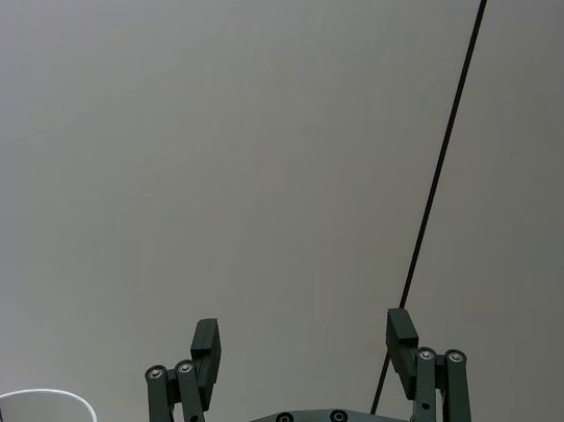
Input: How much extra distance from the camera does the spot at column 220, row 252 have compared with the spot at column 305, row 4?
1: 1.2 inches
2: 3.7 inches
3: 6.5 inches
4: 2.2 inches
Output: 4
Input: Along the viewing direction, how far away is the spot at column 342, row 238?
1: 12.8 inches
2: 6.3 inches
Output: 1
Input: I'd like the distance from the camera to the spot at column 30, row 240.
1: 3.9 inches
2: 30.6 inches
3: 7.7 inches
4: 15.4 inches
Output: 4
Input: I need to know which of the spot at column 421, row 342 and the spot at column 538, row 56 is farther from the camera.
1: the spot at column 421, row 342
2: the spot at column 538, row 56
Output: 1
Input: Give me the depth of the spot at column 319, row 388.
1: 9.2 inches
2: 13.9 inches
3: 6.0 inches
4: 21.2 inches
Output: 2
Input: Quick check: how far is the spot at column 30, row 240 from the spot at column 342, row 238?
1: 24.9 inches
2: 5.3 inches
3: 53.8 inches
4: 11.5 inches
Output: 4
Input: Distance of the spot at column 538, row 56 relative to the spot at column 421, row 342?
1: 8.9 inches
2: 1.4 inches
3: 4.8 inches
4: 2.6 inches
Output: 1
